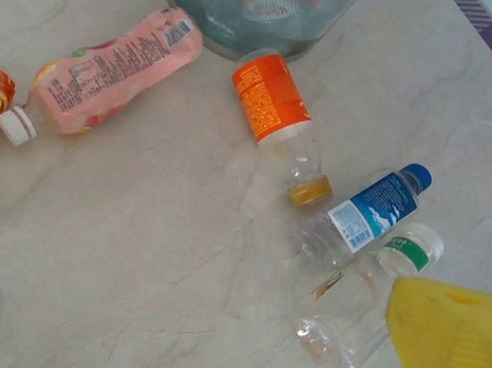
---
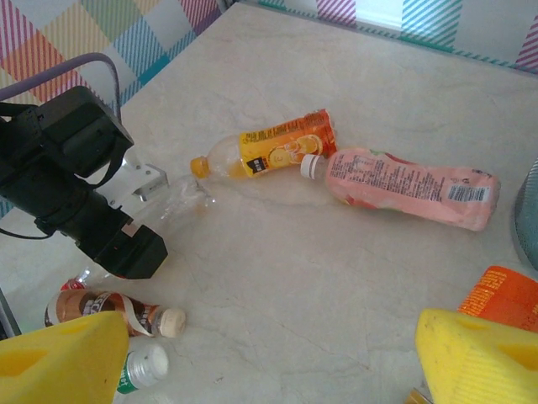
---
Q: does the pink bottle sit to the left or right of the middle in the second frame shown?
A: right
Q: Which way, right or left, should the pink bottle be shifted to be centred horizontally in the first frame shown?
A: right
